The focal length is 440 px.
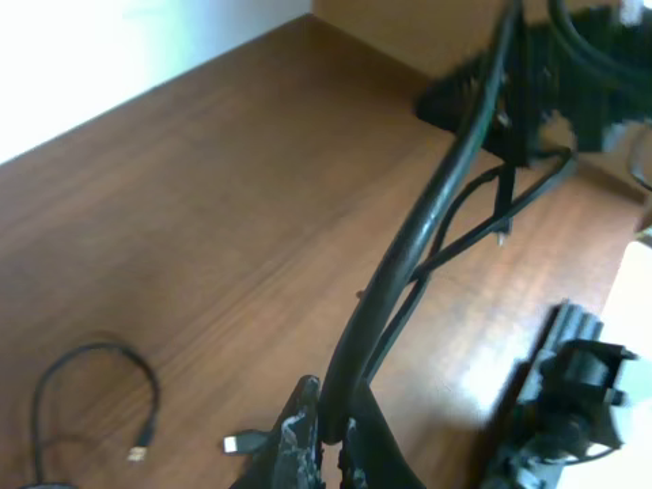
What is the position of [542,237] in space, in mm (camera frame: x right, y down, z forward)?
(347, -12, 692)

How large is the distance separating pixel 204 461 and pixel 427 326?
0.997 ft

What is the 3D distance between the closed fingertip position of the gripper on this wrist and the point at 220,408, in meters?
0.425

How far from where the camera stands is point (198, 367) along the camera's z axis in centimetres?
50.2

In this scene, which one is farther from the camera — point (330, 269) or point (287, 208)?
point (287, 208)

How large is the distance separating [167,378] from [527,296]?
48.6cm

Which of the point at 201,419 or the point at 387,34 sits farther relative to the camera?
the point at 387,34

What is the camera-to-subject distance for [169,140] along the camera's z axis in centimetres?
70.8

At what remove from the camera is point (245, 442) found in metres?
0.459

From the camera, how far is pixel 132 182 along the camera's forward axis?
2.123 feet

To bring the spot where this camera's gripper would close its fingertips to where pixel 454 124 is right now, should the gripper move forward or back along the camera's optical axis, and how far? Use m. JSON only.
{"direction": "forward", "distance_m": 0.153}

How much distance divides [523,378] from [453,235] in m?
0.227

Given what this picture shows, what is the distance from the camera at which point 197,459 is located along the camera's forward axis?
44.6 centimetres

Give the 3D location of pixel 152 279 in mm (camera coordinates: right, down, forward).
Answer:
(-217, 43, 560)

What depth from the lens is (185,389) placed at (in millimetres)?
486

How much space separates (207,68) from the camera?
83.4cm

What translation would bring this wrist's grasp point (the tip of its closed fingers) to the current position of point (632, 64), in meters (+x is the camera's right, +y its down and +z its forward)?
(0.142, -0.119, 0.106)

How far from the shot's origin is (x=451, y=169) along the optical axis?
0.099 metres

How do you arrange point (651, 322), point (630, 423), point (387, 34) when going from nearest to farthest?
point (630, 423), point (387, 34), point (651, 322)

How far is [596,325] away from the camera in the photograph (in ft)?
1.924

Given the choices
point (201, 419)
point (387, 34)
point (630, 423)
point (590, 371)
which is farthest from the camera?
point (387, 34)

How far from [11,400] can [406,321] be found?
1.430 ft

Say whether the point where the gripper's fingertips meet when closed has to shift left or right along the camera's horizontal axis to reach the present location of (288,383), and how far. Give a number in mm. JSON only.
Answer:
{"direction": "left", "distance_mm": 45}

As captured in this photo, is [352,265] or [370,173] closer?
[352,265]

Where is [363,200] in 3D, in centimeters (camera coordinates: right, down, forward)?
(5.8, -6.9, 68.7)

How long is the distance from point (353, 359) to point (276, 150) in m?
0.673

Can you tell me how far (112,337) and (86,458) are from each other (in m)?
0.127
